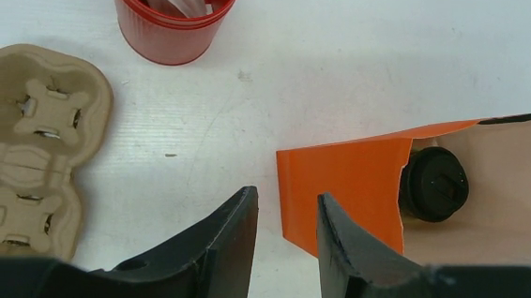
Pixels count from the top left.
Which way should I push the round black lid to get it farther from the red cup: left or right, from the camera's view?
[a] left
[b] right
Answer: [b]
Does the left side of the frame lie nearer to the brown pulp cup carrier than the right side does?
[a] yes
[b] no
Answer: [a]
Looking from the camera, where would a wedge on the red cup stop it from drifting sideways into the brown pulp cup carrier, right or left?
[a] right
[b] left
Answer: [b]
